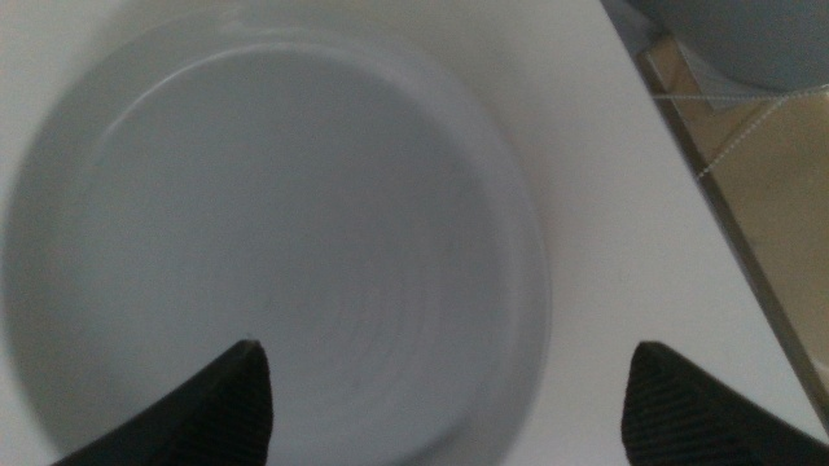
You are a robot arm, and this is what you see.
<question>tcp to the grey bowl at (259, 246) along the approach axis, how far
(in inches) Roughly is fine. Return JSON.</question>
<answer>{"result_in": 4}</answer>
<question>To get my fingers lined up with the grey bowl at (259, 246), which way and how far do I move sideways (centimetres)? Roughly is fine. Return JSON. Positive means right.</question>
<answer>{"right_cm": -6}</answer>
